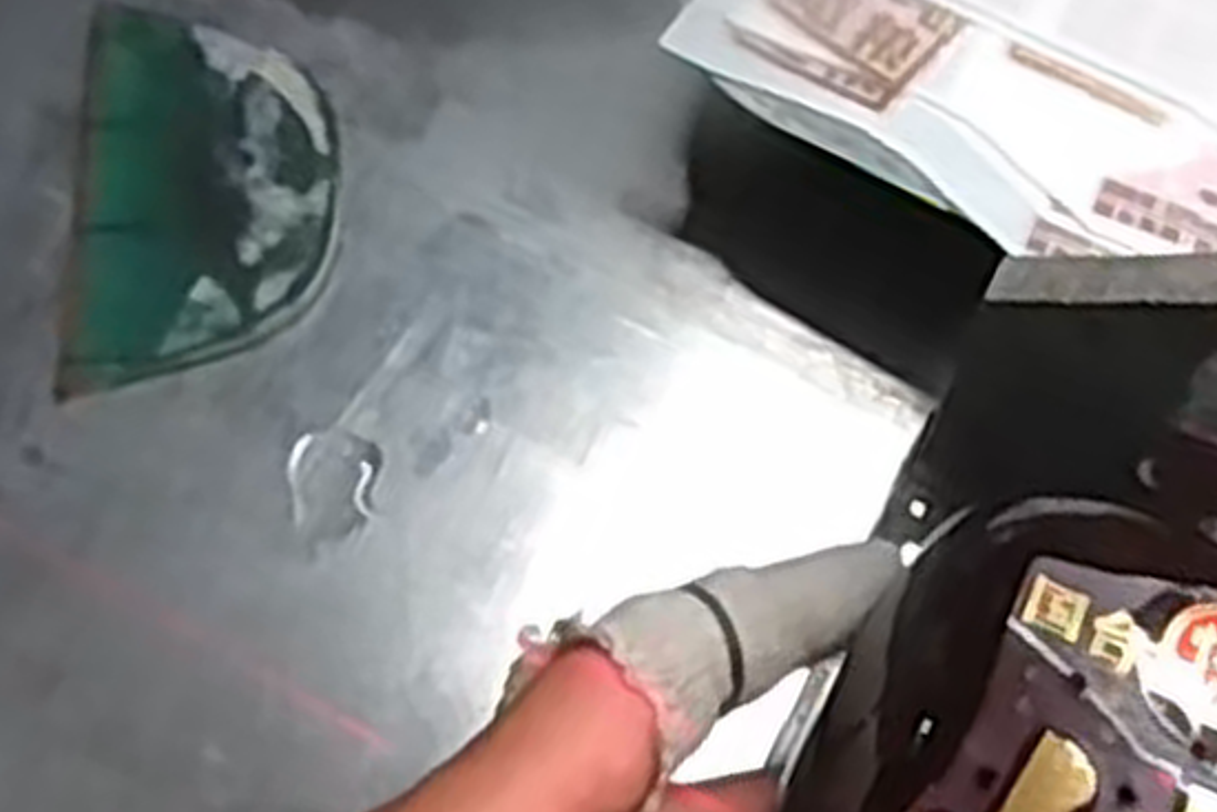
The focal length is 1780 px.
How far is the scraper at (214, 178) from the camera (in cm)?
40.1
